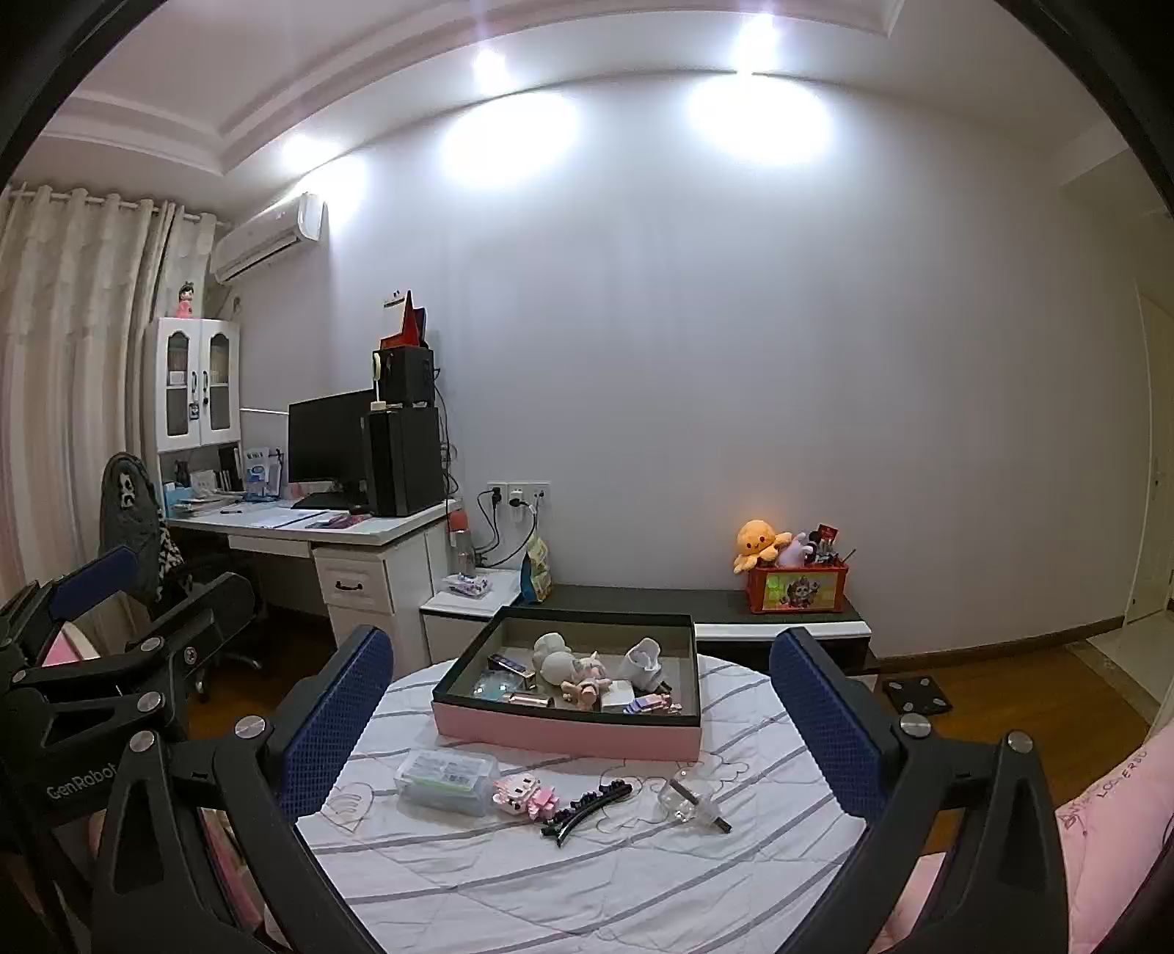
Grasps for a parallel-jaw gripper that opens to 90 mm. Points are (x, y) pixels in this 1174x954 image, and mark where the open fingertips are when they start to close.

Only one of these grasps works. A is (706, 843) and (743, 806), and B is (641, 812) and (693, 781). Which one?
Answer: B

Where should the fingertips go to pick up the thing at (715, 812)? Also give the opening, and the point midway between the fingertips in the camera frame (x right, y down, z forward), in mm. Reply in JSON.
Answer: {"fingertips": [[657, 783], [737, 829]], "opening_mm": 89, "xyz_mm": [100, 255, 310]}

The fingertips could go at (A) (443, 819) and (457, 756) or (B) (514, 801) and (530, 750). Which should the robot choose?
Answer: A

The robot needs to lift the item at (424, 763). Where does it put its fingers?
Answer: [[442, 816], [505, 768]]

